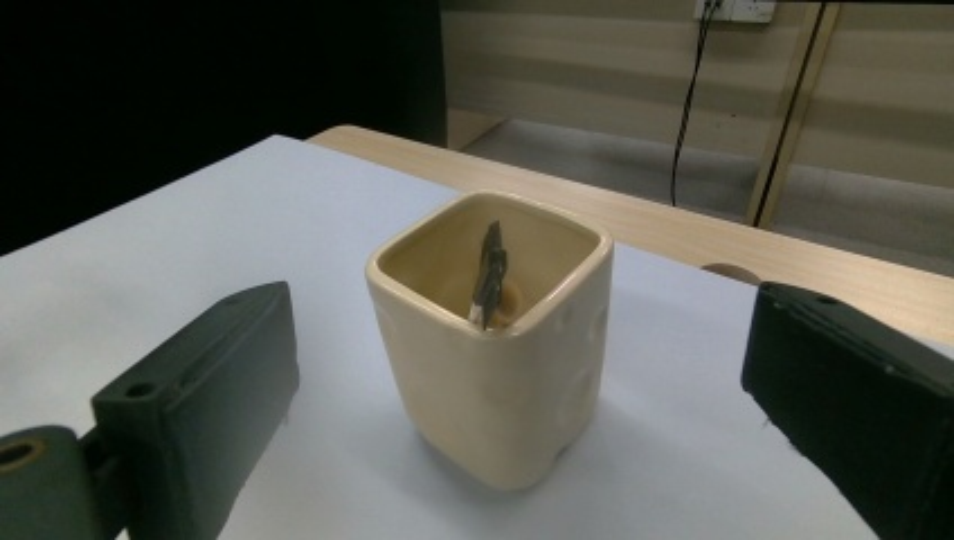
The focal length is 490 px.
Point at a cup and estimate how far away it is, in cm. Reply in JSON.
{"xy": [498, 385], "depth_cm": 17.5}
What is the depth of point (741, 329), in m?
0.297
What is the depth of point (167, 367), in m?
0.063
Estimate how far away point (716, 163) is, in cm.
175.2
